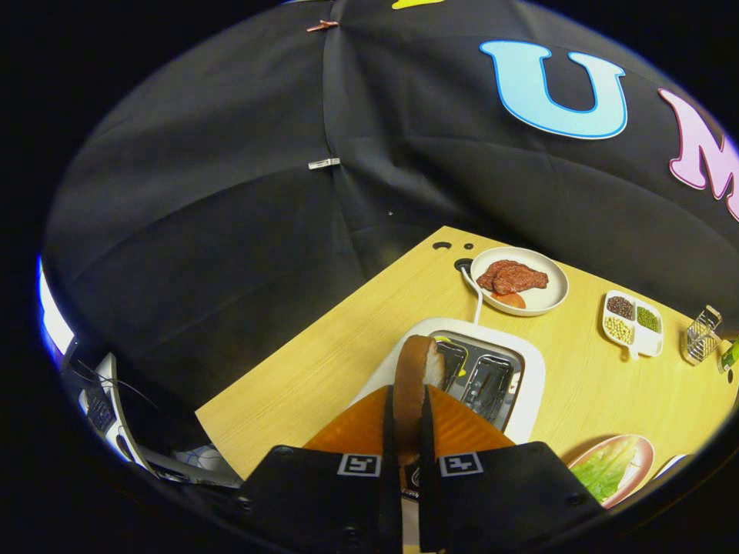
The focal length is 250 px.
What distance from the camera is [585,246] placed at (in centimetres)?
44.9

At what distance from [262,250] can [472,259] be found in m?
0.584

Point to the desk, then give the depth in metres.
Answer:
(342,362), 0.367 metres

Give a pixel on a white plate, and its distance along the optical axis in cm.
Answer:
(554, 296), 38.9 cm

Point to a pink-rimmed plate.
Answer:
(640, 454)

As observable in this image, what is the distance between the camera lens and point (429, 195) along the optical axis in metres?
0.713

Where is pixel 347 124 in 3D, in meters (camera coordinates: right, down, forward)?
(-0.097, -0.571, 0.684)

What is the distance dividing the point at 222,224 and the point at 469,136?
0.690 m

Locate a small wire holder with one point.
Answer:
(701, 335)

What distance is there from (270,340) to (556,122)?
1.086 m

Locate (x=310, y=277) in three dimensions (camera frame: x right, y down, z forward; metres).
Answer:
(-0.207, 0.000, 0.868)

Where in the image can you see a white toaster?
(519, 384)

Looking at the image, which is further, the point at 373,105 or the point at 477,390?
the point at 373,105

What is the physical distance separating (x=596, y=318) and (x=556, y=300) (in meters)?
0.105

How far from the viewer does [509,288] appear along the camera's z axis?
0.422 meters

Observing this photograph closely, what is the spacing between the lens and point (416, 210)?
778 mm

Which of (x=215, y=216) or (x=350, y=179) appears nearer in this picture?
(x=215, y=216)

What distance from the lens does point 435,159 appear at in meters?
0.624

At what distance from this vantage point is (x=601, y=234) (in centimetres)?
39.8

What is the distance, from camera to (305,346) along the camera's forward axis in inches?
15.96

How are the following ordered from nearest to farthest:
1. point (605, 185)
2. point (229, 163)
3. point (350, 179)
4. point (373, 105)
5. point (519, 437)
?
point (519, 437) < point (605, 185) < point (229, 163) < point (373, 105) < point (350, 179)

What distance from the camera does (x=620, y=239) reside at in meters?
0.364
